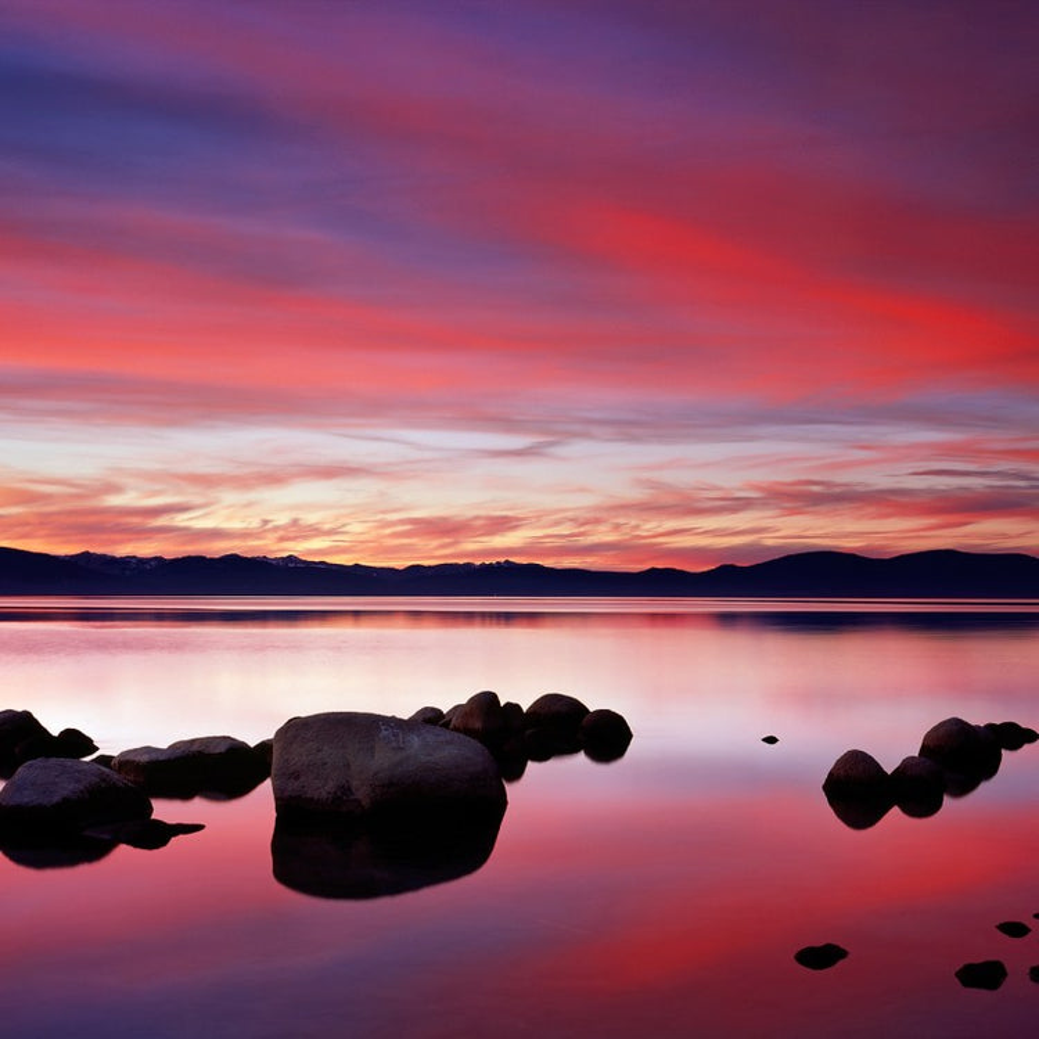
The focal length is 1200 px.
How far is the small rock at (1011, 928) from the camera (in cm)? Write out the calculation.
Opposite edges: (996, 928), (1031, 928)
Physical size ≈ 31.0 cm
Size in pixels = 1031 - 996 = 35 px
Depth = focal length * physical size / size in pixels = 1200 * 31.0 / 35 = 1062.9 cm
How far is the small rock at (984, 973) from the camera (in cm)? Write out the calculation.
Opposite edges: (954, 975), (1007, 975)
Physical size ≈ 40.6 cm
Size in pixels = 1007 - 954 = 53 px
Depth = focal length * physical size / size in pixels = 1200 * 40.6 / 53 = 919.2 cm
